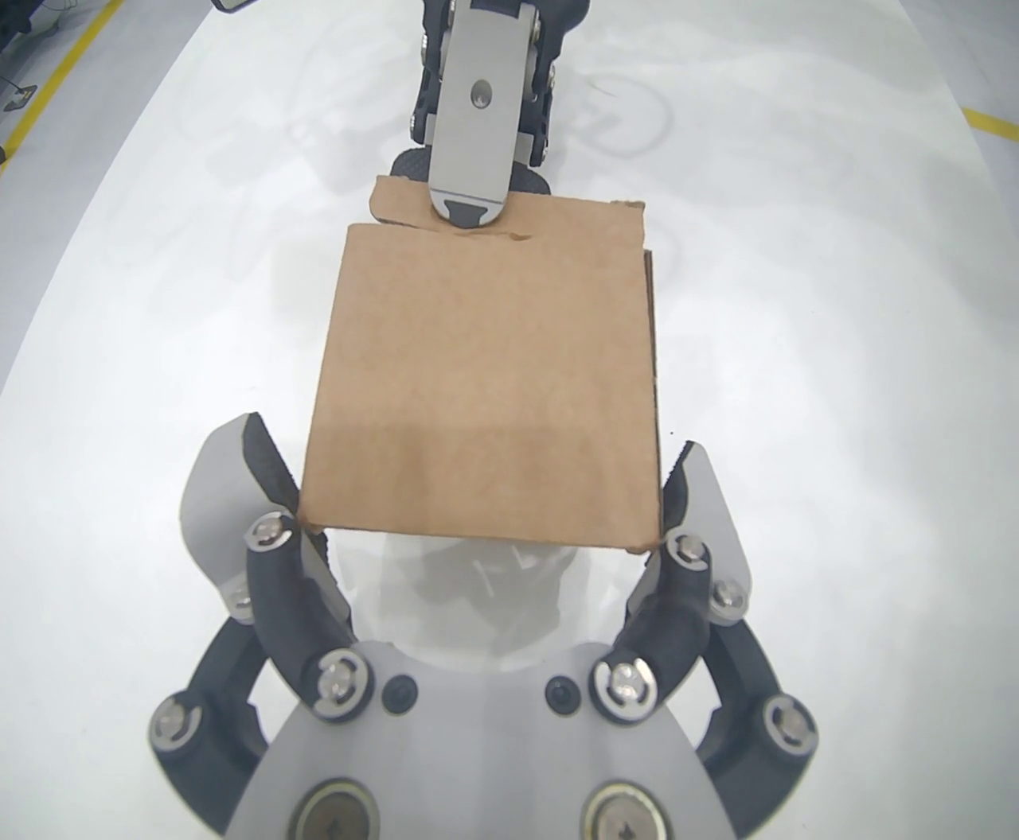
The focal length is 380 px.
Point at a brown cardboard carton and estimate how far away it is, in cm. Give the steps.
Pixel: (486, 384)
Edge pixels: (324, 349), (654, 375)
Size in pixels = sqrt((654 - 324)**2 + (375 - 349)**2) = 331 px
Physical size ~ 8.4 cm
Distance = focal length * physical size / size in pixels = 380 * 8.4 / 331 = 9.6 cm
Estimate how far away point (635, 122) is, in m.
0.220
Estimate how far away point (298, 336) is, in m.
0.180
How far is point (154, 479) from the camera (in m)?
0.161
